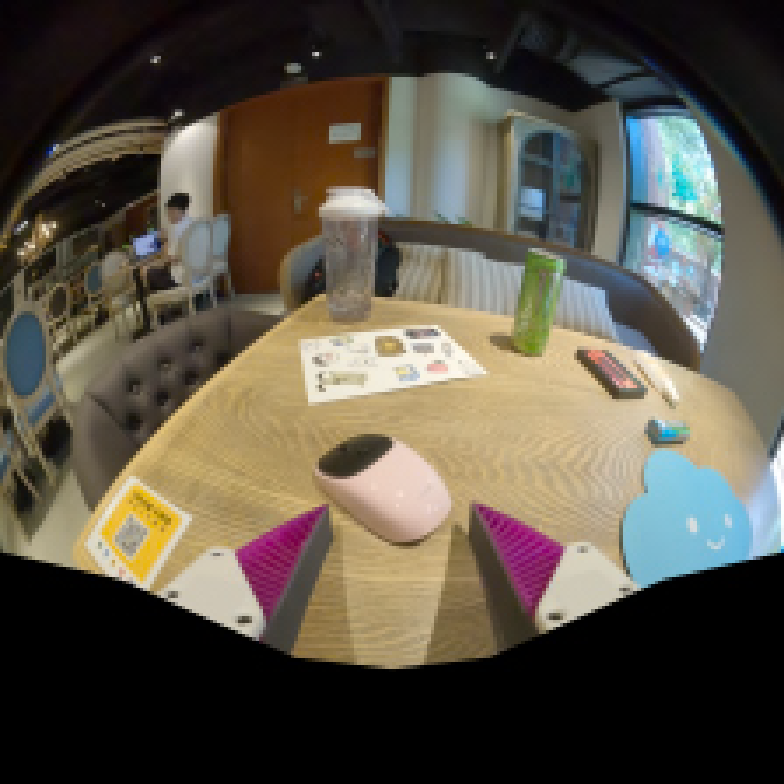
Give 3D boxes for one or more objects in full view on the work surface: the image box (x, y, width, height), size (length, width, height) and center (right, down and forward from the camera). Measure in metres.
pink computer mouse: [315, 434, 137, 108]; [0.096, 0.056, 0.035]; [-0.008, 0.068, 0.211] m

